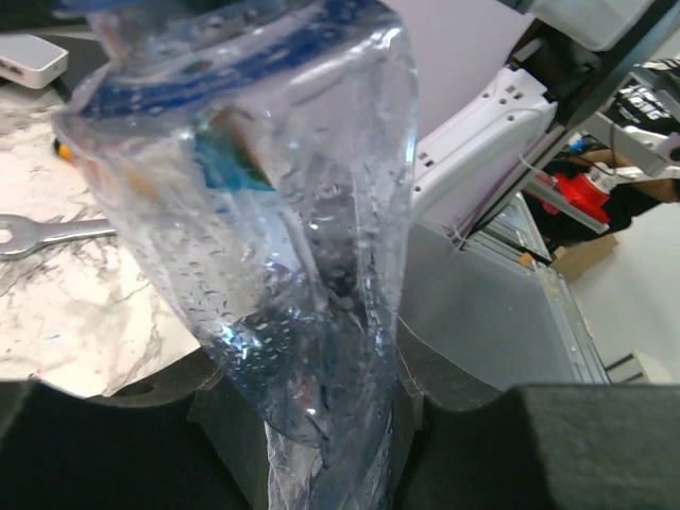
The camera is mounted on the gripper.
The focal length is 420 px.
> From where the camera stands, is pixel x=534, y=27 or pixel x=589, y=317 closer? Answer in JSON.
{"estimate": "pixel x=534, y=27"}
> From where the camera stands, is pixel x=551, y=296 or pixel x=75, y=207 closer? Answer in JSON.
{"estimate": "pixel x=75, y=207"}
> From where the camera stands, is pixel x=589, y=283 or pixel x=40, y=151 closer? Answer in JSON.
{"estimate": "pixel x=40, y=151"}
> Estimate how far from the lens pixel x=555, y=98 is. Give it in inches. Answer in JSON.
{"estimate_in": 14.8}
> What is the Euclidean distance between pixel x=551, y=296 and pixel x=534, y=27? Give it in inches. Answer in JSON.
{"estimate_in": 22.4}
